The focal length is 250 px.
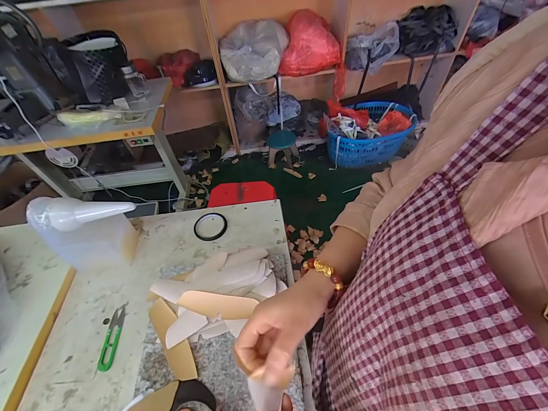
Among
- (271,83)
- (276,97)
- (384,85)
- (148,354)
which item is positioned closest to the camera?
(148,354)

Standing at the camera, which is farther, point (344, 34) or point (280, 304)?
point (344, 34)

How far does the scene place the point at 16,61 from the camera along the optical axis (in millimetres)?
1075

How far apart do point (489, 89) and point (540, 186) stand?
0.301ft

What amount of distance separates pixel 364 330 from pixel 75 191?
206.8 centimetres

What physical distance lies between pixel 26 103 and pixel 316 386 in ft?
5.331

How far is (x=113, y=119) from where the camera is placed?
109.9 centimetres

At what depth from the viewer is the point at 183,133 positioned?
6.649 feet

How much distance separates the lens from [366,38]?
1.815 meters

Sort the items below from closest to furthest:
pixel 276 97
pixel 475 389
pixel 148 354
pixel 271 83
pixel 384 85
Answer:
pixel 475 389, pixel 148 354, pixel 271 83, pixel 276 97, pixel 384 85

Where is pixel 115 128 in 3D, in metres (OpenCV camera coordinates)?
(-0.704, -0.342, 1.088)

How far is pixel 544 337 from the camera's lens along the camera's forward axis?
12.9 centimetres

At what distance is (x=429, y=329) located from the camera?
153 millimetres

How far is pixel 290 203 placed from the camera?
5.574ft

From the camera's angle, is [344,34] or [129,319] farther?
[344,34]

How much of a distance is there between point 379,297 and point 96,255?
646 millimetres

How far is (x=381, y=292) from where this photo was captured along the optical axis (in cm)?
19.6

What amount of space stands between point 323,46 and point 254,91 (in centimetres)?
55.7

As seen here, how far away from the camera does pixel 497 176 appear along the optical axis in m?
0.155

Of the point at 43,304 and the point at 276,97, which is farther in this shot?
the point at 276,97

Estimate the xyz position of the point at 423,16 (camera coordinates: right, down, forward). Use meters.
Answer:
(1.155, -1.467, 1.898)

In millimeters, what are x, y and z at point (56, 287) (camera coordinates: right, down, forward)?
(-524, 198, 590)

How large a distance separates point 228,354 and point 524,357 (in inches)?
18.08
